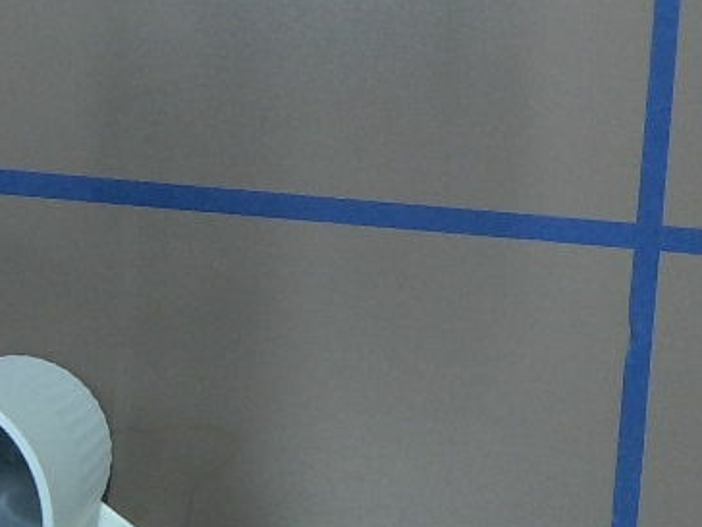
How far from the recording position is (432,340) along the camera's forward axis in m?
0.358

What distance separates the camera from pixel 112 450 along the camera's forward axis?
0.351 meters

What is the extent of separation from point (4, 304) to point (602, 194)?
0.793 feet

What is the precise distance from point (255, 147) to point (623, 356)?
0.547 feet

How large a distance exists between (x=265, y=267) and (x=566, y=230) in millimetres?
120

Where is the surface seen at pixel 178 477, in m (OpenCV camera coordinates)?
(-0.069, 0.085, 0.352)

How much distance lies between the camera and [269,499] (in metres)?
0.354

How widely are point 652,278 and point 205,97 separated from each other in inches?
7.51

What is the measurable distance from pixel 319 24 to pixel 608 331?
0.547 feet

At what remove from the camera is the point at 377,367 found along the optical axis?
35.6 centimetres

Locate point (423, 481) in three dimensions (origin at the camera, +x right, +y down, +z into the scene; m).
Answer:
(0.028, 0.086, 0.358)

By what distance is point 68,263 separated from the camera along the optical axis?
13.74 inches

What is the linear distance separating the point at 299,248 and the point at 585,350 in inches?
4.69

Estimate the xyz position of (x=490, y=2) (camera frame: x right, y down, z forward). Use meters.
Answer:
(0.055, -0.104, 0.358)

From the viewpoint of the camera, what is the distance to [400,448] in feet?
1.171

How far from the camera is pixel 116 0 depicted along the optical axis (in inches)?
13.77

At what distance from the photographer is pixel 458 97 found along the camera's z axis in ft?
1.174

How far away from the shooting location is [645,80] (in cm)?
36.2
